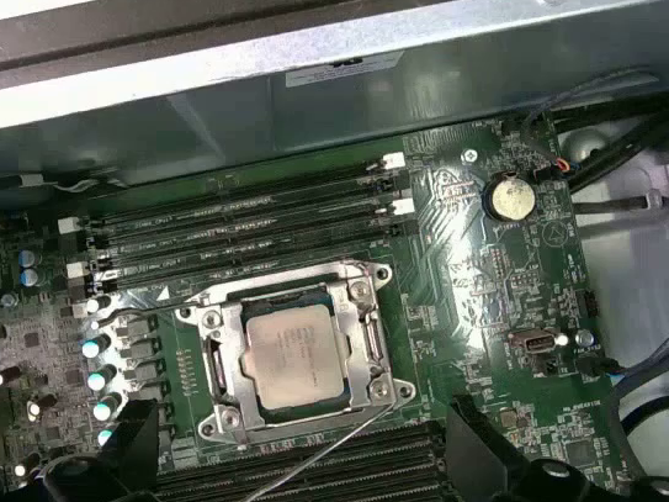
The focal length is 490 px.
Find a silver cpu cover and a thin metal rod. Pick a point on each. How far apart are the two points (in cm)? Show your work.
Silver cpu cover: at (314, 350), depth ≈ 22.2 cm
Thin metal rod: at (322, 453), depth ≈ 22.6 cm
Difference across the image ≈ 4.9 cm
Depth difference = 22.6 − 22.2 = 0.4 cm
Straight-line distance = √(difference across the image² + depth difference²) = √(4.9² + 0.4²) = 4.9 cm
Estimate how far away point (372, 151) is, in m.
0.233
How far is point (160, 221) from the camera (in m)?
0.233
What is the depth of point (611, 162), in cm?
23.9
